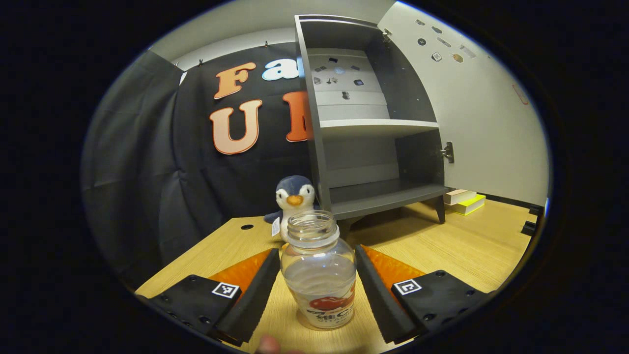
### So how far is the plush penguin at (x=294, y=196) from the cabinet at (x=374, y=123)? No need to be exact.
256 mm

### How far back from the lens is the plush penguin at (x=294, y=196)? No need to be exact.
356 mm

### Need depth of the bottle at (x=318, y=275) from the camera. No need to be exact.
98 mm

### Okay, the spot at pixel (x=278, y=100) versus the cabinet at (x=374, y=123): which one's closer to the camera?
the cabinet at (x=374, y=123)

### From where the camera is, is the spot at pixel (x=444, y=159) the more distant one compared to the spot at pixel (x=202, y=201)?
no

### What's the z-distance of the spot at pixel (x=371, y=68) from the camera? No need to be exact.
569 mm

### Estimate the distance from the camera to the spot at pixel (x=271, y=189). No need to be exact.
756 mm

